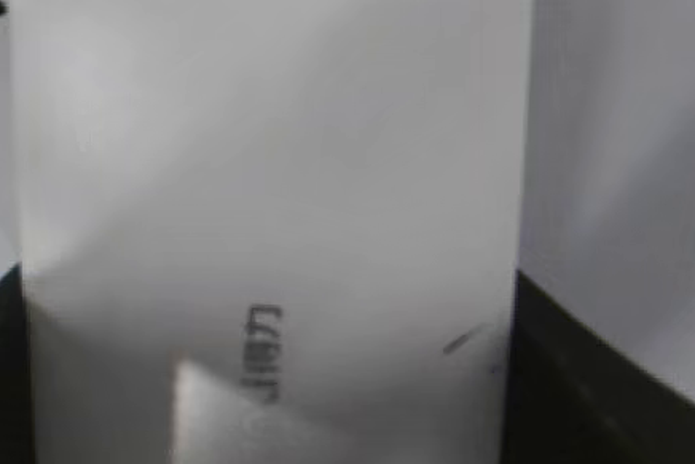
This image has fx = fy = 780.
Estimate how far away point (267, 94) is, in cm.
9.2
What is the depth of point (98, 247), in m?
0.10
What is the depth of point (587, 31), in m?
0.12
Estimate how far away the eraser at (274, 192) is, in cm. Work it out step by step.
True span: about 6.1 cm
Edge pixels: (18, 192), (520, 192)
Span in pixels = 520 - 18 = 502 px
Distance from the camera = focal length * true span / span in pixels = 780 * 6.1 / 502 = 9.5 cm
